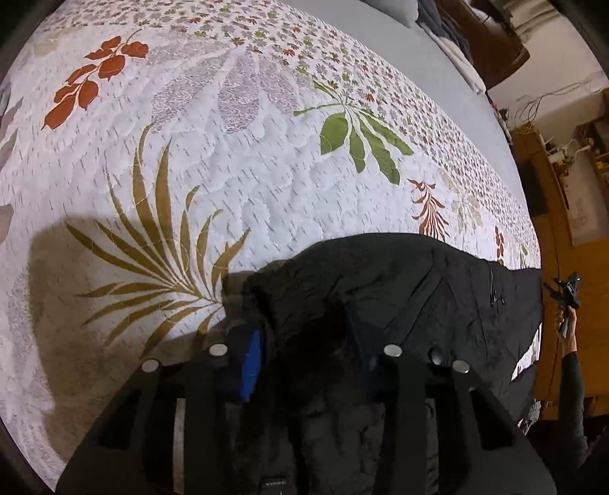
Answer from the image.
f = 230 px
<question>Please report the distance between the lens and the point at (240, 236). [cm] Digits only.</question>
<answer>10.5</answer>
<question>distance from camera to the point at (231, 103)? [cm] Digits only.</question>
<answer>11.3</answer>
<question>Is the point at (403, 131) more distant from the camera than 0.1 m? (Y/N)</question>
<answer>Y</answer>
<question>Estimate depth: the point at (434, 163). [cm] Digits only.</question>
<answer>23.4</answer>
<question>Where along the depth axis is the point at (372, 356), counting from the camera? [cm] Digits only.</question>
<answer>7.6</answer>
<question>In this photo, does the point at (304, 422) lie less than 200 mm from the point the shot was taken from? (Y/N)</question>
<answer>Y</answer>
